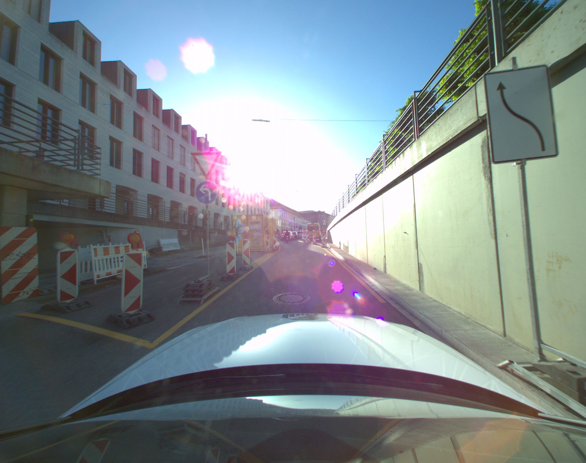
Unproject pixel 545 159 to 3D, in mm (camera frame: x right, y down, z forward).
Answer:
(2464, -694, 2175)

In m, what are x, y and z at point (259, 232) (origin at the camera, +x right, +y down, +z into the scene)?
(-2.81, 0.15, 16.23)

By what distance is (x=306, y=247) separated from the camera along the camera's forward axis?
1953 centimetres

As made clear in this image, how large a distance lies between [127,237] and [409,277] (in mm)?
15951

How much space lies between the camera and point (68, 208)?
10.3 metres

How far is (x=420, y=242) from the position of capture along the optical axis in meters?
4.72

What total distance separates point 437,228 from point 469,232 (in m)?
0.82

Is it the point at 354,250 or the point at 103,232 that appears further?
the point at 103,232

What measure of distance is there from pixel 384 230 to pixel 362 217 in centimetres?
259

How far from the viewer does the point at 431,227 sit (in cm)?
431

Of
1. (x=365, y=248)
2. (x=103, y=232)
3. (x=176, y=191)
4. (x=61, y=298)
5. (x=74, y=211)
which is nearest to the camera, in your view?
(x=61, y=298)

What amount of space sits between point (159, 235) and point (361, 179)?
15249 mm

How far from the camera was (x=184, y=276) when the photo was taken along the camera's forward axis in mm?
7590

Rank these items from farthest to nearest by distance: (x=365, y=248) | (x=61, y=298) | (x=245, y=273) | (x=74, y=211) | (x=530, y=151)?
(x=74, y=211)
(x=365, y=248)
(x=245, y=273)
(x=61, y=298)
(x=530, y=151)

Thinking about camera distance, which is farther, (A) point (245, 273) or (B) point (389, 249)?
(A) point (245, 273)

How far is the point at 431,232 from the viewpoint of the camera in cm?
430

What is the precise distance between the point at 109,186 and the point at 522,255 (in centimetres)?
948

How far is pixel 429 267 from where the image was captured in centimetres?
441

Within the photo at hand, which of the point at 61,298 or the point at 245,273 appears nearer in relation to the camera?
the point at 61,298

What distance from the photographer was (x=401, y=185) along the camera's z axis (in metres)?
5.53

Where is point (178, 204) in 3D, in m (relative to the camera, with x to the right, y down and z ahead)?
(-16.13, -3.38, 29.71)

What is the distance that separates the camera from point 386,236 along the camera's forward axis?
21.8 feet

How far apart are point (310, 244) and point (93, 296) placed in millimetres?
18949
